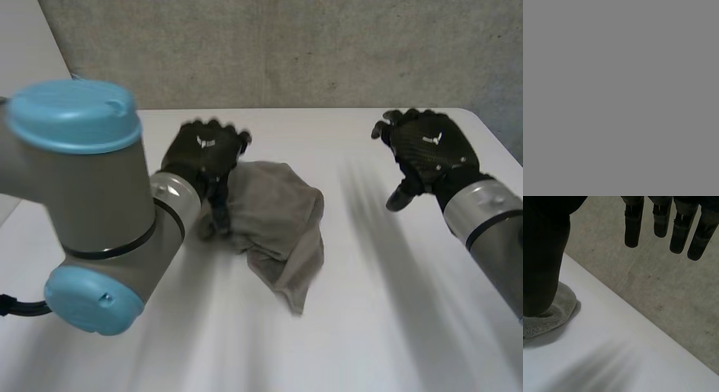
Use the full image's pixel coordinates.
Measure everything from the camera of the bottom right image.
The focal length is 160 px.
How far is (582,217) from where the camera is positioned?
31.34 inches

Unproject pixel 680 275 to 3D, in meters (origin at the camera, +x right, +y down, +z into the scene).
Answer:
(0.235, -0.071, 0.619)

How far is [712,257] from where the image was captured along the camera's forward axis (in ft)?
1.862

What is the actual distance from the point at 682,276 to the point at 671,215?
0.803 ft

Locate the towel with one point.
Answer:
(554, 314)

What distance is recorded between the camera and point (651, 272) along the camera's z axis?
668 millimetres

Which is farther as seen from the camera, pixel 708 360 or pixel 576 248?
pixel 576 248

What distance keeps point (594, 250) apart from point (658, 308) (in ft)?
1.336

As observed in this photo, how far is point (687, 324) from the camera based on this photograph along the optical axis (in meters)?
0.620

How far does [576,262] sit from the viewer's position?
830 millimetres

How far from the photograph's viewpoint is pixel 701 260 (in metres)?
0.584

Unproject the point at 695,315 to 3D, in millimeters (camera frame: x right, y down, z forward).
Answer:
(287, 81, 607)

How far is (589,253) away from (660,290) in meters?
0.391

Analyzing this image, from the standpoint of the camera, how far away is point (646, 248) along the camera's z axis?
2.204 ft

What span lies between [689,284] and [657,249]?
0.191m

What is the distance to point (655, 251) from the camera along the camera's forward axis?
0.656 metres

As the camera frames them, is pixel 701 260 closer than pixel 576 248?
Yes
